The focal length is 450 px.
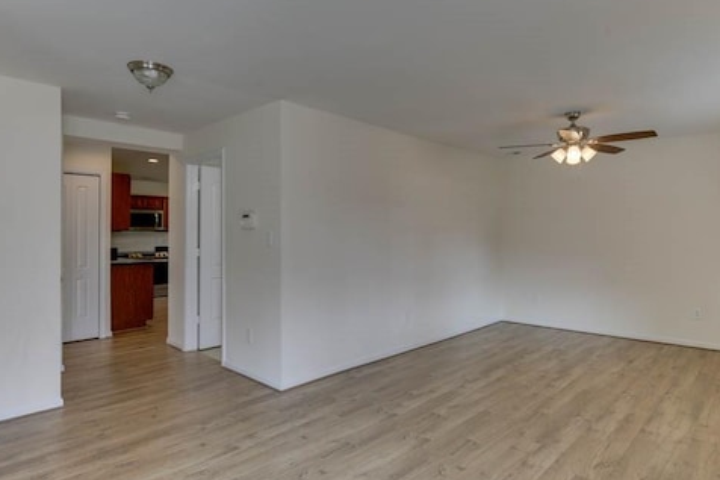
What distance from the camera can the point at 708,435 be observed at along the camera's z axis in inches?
119

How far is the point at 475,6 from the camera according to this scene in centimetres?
218

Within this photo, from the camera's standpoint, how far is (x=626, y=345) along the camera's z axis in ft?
17.4

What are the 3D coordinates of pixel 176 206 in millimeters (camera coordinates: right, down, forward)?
(-2161, -398, 5346)

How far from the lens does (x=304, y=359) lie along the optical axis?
406 centimetres

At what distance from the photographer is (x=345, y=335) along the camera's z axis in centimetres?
444

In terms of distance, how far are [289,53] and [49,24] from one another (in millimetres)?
1278

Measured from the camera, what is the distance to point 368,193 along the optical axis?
15.1 ft

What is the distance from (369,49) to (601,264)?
464 centimetres

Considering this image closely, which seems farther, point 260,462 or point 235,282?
point 235,282

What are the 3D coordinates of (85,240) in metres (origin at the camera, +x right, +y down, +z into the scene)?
(-3.39, -0.01, 5.65)

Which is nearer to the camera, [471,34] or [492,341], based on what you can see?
[471,34]

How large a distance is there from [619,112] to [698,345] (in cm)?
302

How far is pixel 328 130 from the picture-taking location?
4.19 m

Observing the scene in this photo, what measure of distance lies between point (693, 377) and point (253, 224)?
4.31 m

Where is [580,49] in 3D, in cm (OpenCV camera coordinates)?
(134, -116, 268)

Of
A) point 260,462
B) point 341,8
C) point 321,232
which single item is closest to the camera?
point 341,8

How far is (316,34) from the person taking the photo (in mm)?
2492

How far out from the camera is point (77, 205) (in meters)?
5.57

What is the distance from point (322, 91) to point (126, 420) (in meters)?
2.83

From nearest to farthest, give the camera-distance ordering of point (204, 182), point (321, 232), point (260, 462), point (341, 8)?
point (341, 8), point (260, 462), point (321, 232), point (204, 182)

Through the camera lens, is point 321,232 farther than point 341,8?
Yes

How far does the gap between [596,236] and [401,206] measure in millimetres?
2788
